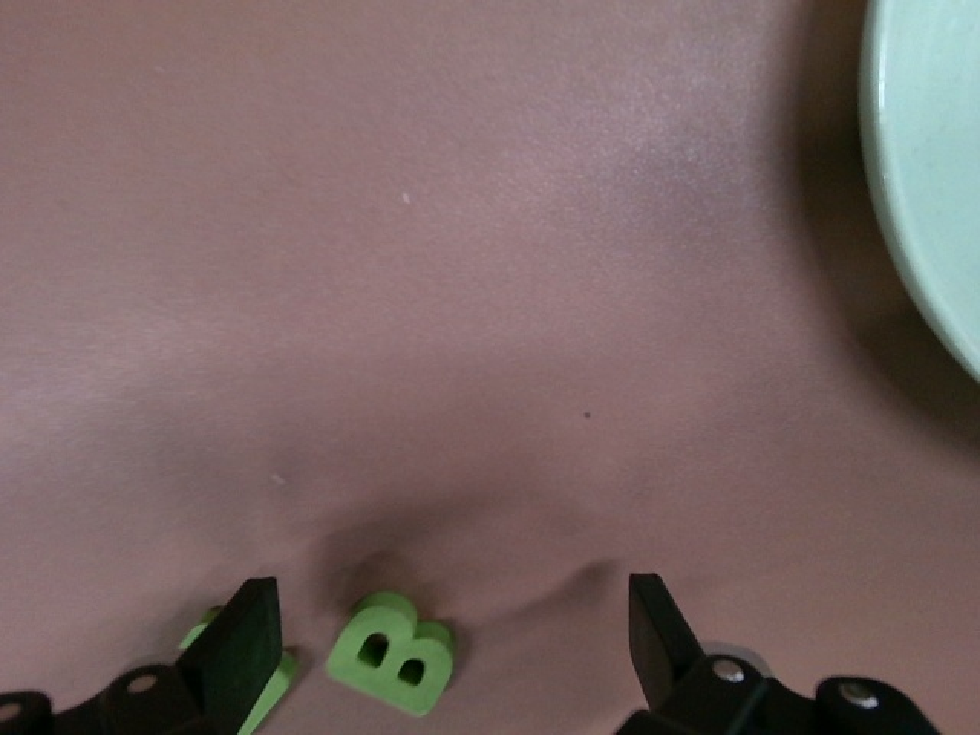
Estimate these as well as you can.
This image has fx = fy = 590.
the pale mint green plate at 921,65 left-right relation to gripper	right
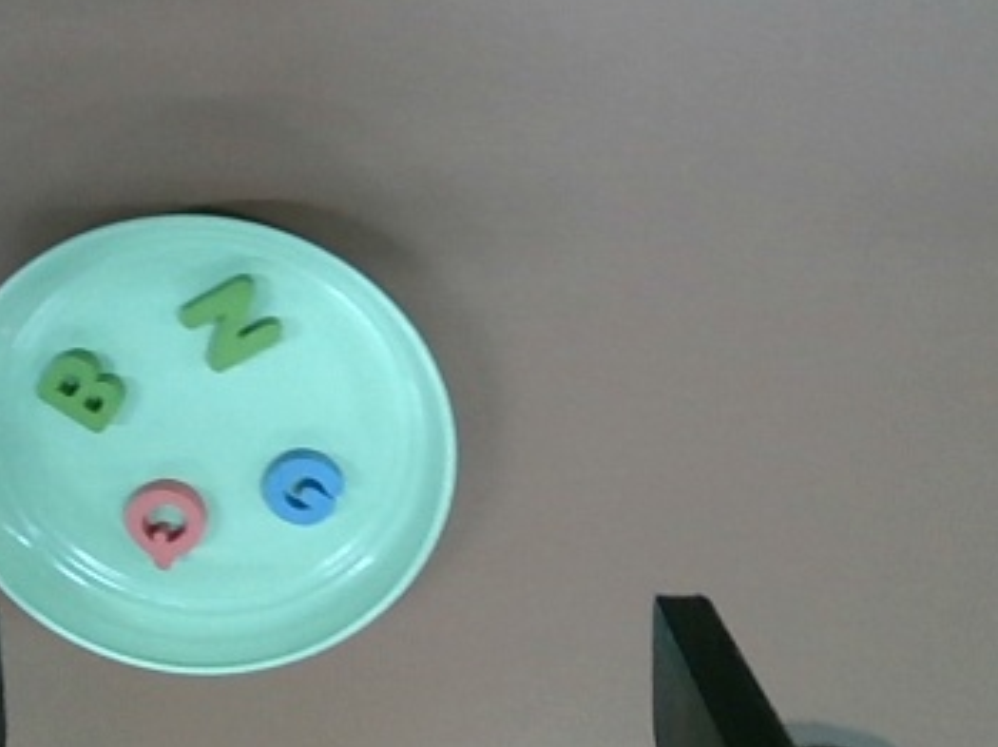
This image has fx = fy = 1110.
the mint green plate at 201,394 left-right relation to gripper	left
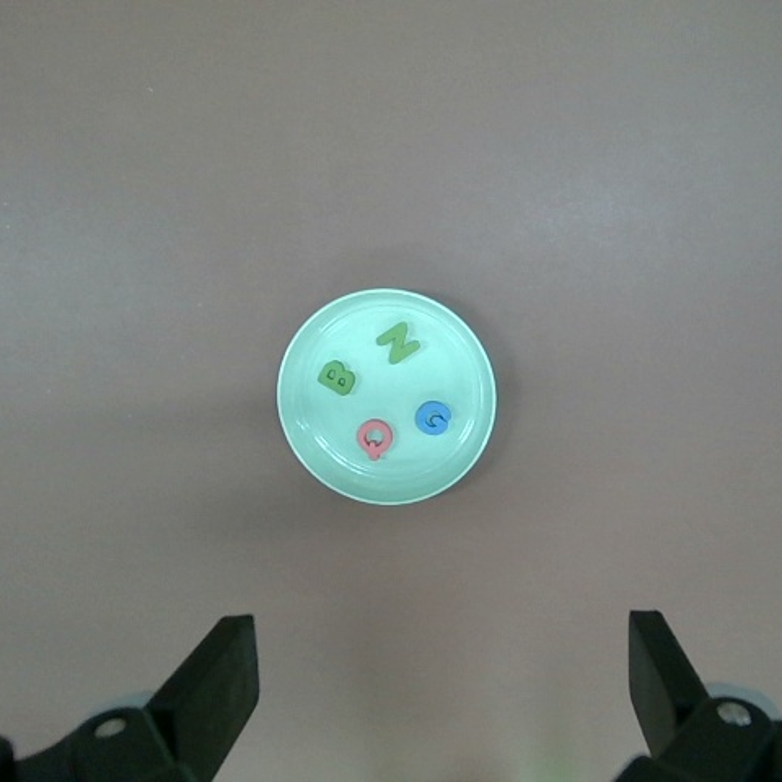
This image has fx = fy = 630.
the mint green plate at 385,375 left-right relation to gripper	left
